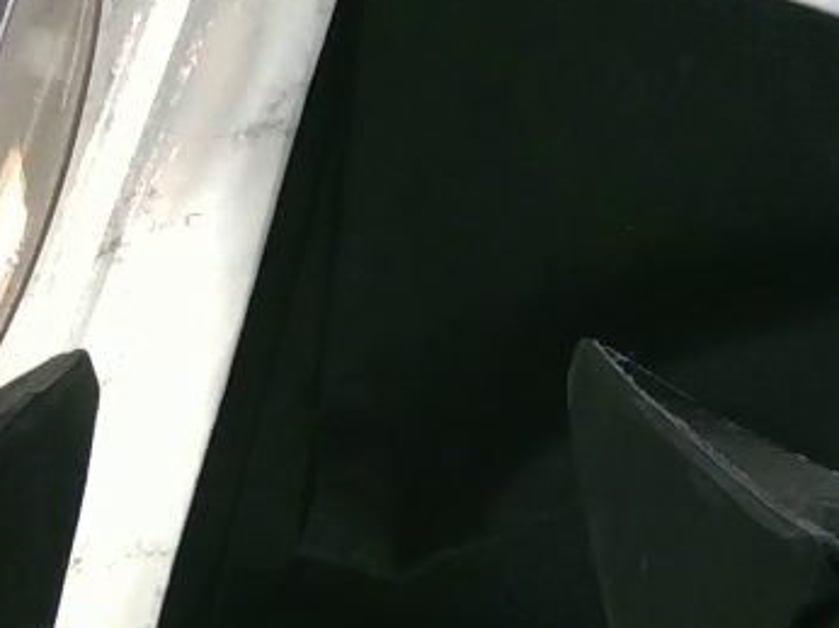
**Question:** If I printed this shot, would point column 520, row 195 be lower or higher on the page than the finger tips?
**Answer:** higher

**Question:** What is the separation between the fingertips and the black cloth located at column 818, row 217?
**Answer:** 13.6 centimetres

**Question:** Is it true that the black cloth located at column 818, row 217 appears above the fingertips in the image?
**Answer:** yes

